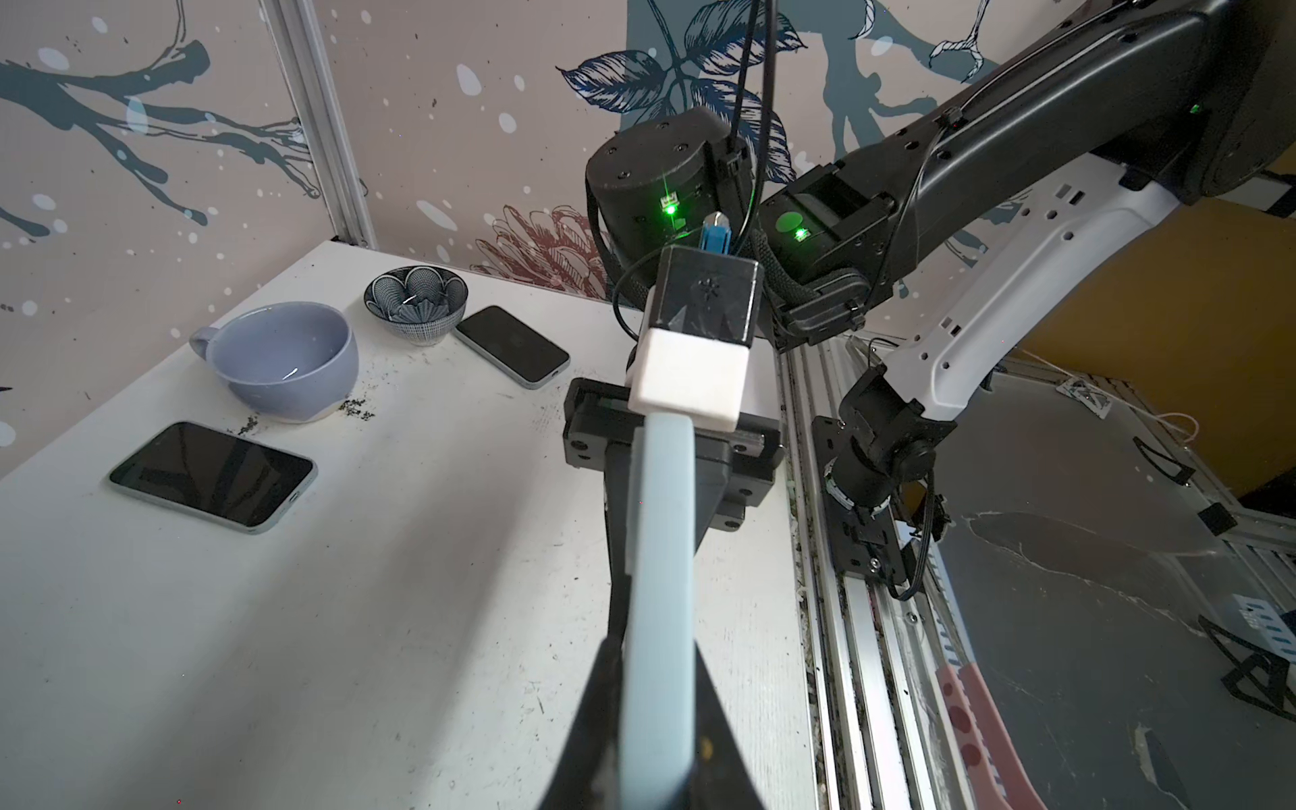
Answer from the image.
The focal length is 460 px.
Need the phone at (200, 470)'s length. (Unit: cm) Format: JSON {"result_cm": 15.2}
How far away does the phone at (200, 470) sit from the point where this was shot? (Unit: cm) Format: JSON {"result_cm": 41.0}
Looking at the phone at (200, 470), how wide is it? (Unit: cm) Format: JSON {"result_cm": 7.8}
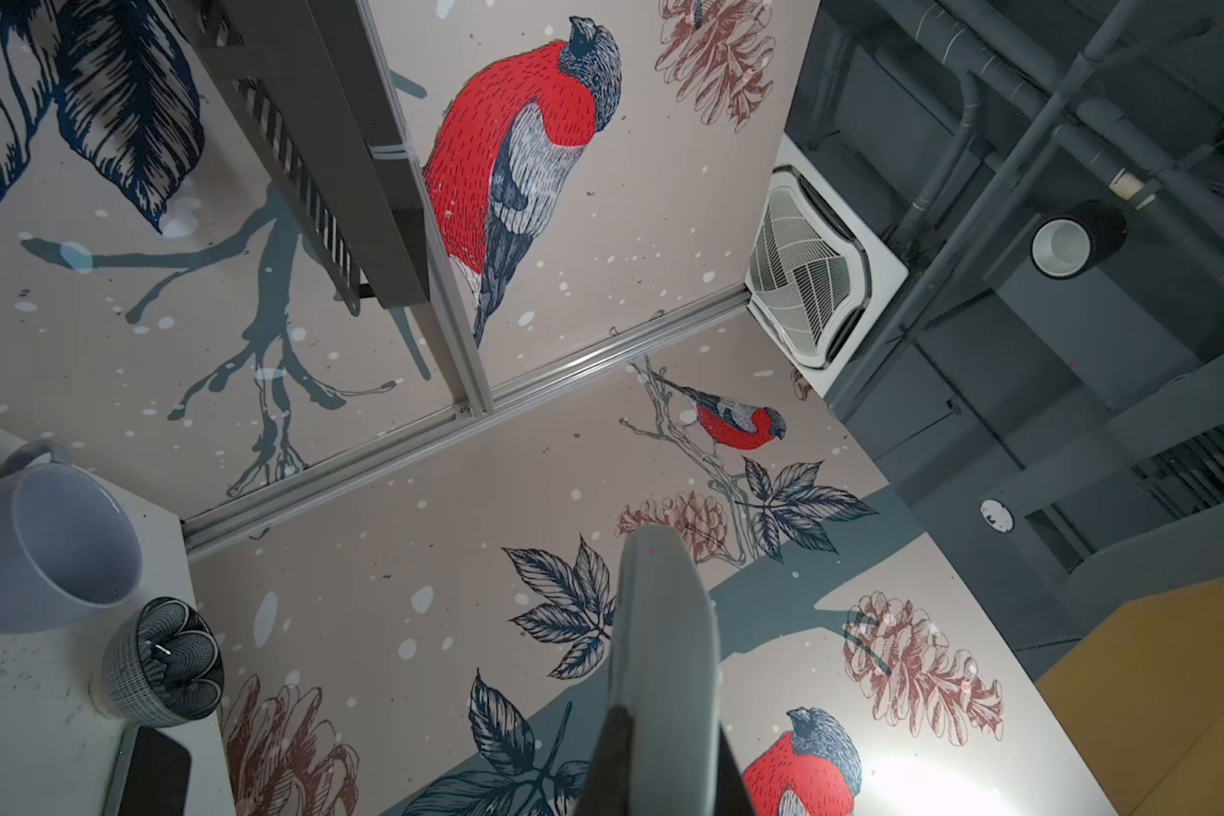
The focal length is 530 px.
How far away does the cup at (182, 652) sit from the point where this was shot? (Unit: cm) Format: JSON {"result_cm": 53.1}
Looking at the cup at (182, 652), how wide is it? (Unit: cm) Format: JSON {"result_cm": 10.9}
